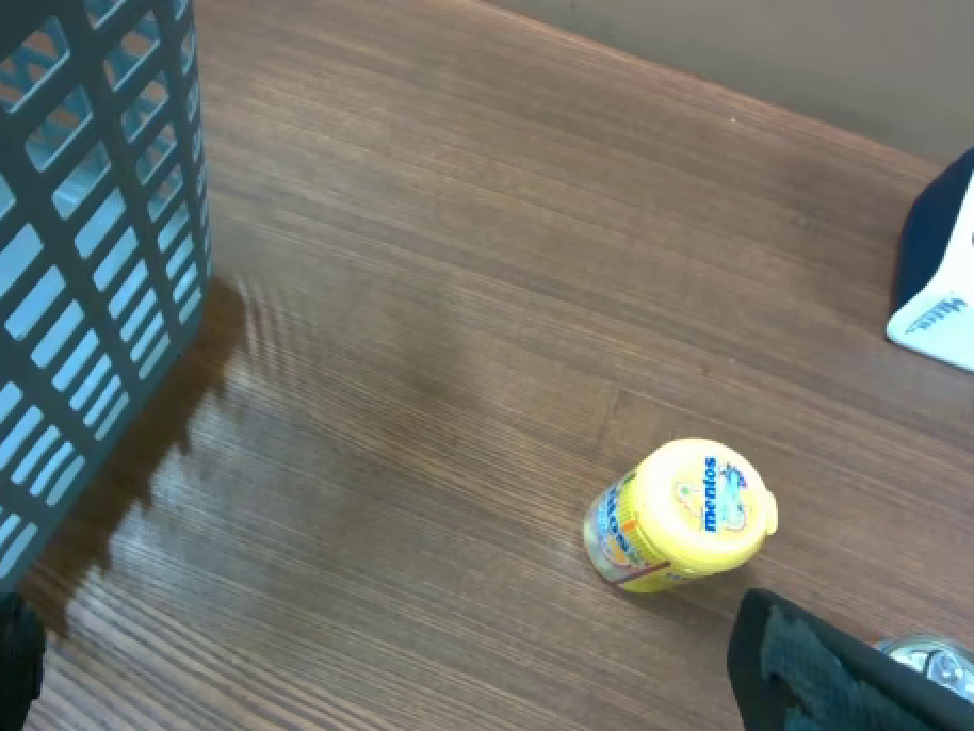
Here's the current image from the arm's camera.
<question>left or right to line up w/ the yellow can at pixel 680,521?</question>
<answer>Right.</answer>
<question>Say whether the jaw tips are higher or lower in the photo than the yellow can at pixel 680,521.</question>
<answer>Lower.</answer>
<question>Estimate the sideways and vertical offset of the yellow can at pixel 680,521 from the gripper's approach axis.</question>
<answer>Right 12 centimeters; down 10 centimeters.</answer>
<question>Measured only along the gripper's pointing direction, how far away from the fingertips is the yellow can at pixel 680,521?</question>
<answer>About 16 centimeters.</answer>
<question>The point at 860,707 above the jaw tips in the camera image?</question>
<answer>No.</answer>
